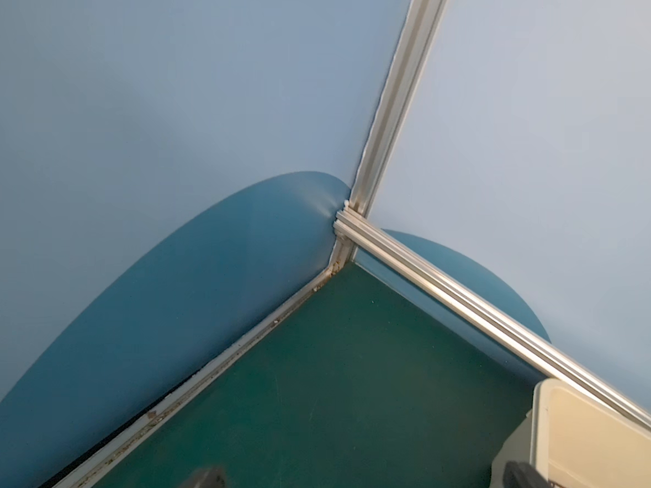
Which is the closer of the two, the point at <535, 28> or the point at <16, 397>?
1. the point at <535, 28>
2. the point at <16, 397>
2.

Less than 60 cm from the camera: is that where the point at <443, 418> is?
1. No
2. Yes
2.

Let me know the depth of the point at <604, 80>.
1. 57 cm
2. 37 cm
2.

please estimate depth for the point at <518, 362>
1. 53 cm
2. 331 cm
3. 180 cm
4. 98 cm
1.

